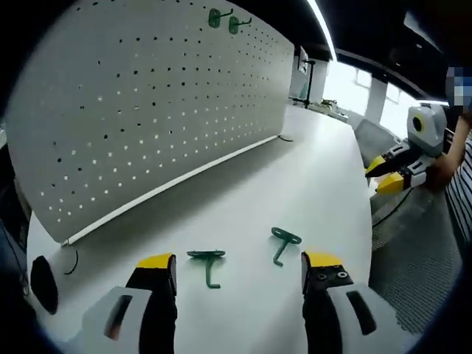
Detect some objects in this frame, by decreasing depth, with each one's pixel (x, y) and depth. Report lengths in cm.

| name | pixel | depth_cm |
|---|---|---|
| green metal hook | [287, 237] | 19.3 |
| green metal hook | [209, 257] | 16.8 |

